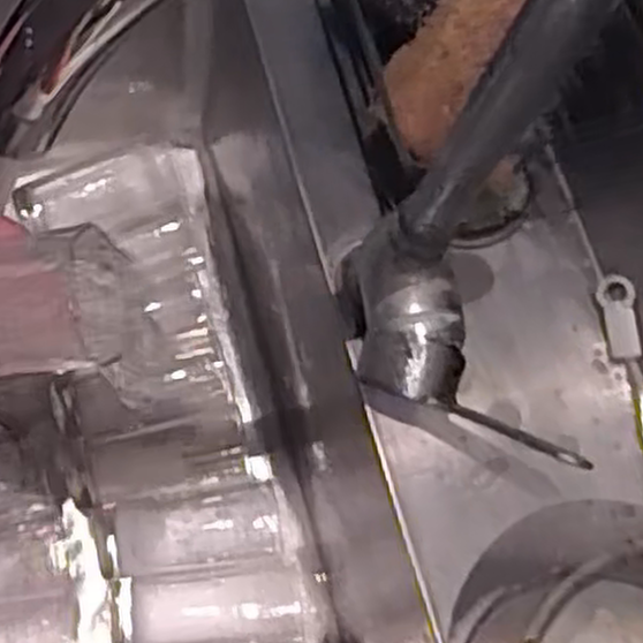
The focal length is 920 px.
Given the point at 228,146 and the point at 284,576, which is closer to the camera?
the point at 284,576

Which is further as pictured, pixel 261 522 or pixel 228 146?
pixel 228 146

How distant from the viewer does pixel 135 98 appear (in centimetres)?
80.6

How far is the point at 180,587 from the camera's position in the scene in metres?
0.678

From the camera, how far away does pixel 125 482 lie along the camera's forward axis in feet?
2.312

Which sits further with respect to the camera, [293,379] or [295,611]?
[293,379]

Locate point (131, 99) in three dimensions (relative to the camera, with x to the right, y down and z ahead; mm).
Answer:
(-172, -199, 807)

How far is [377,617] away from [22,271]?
462 millimetres

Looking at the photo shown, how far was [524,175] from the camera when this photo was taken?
506 mm

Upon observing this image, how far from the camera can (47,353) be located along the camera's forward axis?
14.84 inches

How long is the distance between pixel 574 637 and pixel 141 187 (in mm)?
495

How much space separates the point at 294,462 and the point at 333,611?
0.390 ft

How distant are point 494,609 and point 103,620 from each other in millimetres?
352

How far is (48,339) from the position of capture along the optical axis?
14.81 inches

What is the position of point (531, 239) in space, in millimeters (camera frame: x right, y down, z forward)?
(111, -45, 523)

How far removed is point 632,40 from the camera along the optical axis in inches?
17.71

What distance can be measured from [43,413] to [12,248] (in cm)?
38.3

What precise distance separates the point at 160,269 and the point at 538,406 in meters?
0.352

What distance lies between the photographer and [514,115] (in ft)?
1.074

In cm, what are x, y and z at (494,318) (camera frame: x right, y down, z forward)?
(9.1, -0.1, 51.6)

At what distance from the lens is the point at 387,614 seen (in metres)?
0.720
